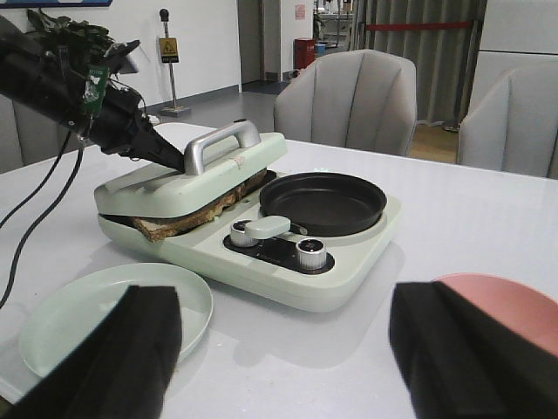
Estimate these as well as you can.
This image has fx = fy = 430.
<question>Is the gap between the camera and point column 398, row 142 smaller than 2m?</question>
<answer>yes</answer>
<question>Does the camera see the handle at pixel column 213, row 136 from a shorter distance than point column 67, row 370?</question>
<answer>no</answer>
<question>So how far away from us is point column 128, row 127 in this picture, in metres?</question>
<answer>about 0.442m</answer>
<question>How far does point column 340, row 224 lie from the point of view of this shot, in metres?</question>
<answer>about 0.490m</answer>
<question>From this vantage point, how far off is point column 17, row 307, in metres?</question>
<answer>about 0.486m</answer>
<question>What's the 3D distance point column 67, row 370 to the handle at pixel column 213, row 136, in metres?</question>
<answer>about 0.474m</answer>
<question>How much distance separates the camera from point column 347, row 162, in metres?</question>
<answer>about 0.900m</answer>
